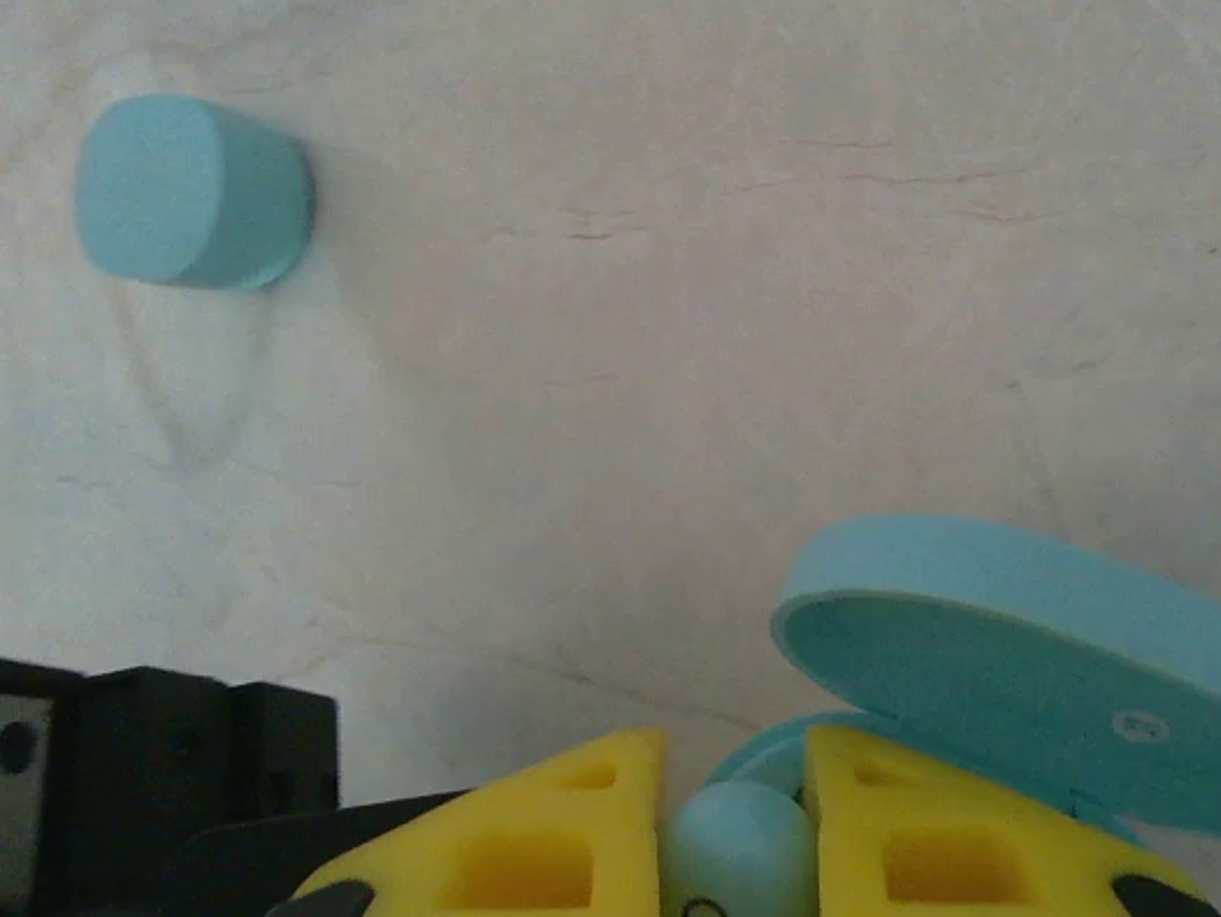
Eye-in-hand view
If this image were split down the middle into two tiles, which tile would hold the blue puck, right or left?
left

Of the two upright gridlines in a rule-of-thirds overlay, which one, left or right, is more distant from the blue puck?
right

